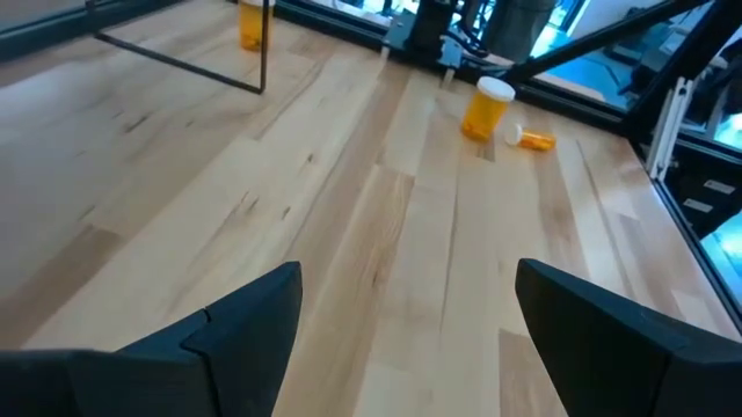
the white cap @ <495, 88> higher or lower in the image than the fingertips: higher
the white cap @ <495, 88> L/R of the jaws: right
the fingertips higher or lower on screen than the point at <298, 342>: higher
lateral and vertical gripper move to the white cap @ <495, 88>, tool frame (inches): 5.1 to the right, 1.6 up
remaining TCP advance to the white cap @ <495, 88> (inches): 14.3
